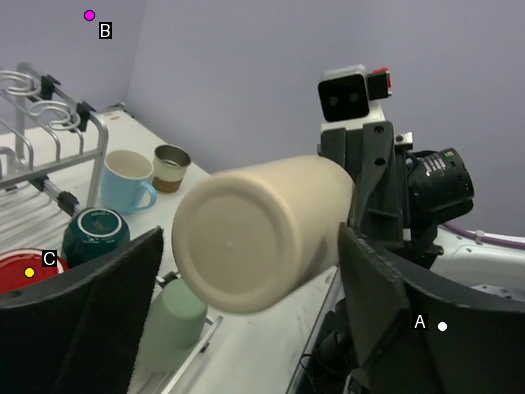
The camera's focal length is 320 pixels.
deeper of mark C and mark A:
mark C
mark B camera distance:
673 mm
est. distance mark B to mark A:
845 mm
